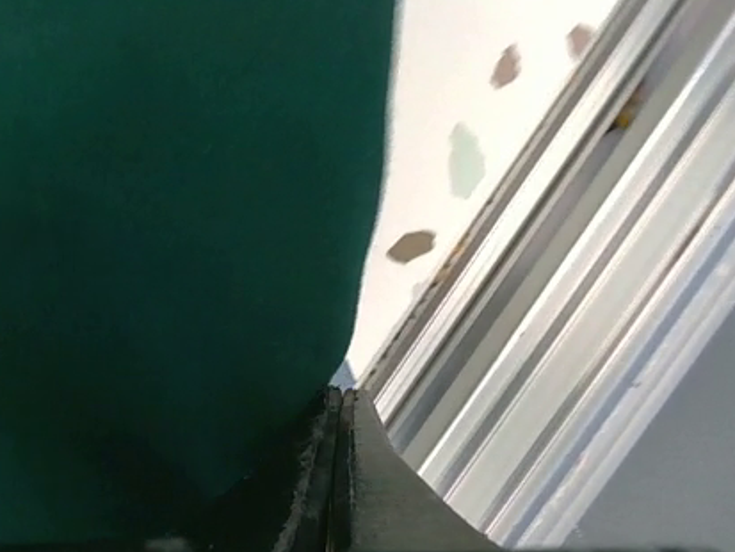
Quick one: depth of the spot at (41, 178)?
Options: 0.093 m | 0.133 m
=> 0.133 m
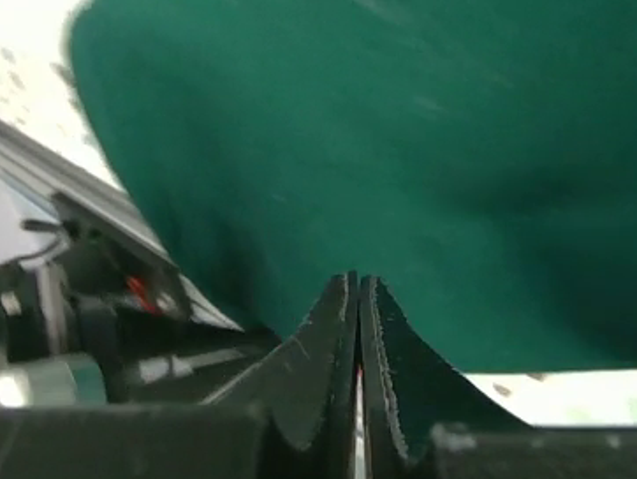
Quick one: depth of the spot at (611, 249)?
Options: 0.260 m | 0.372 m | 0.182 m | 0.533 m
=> 0.182 m
